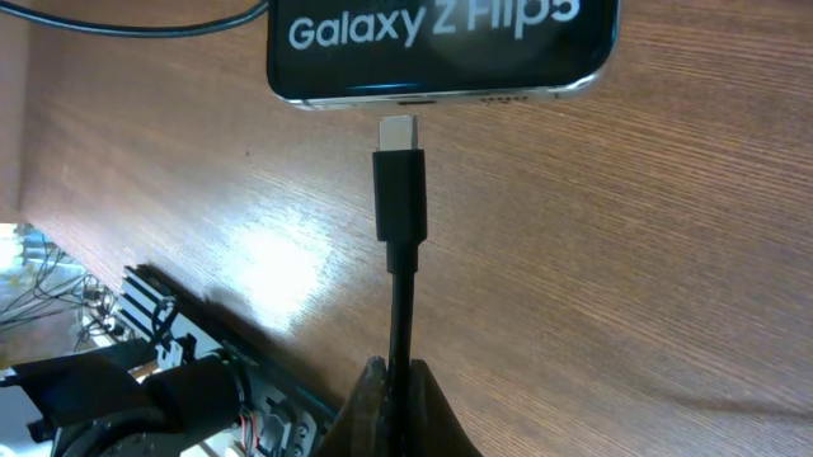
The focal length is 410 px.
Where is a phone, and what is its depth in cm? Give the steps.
Pixel: (362, 52)
Endpoints: (268, 54), (610, 54)
Span in pixels = 610 - 268 = 342 px
True span ≈ 6.4 cm
Depth = focal length · true span / span in pixels = 410 · 6.4 / 342 = 7.7 cm
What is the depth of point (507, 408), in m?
0.262
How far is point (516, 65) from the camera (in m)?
0.069
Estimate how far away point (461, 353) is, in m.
0.276
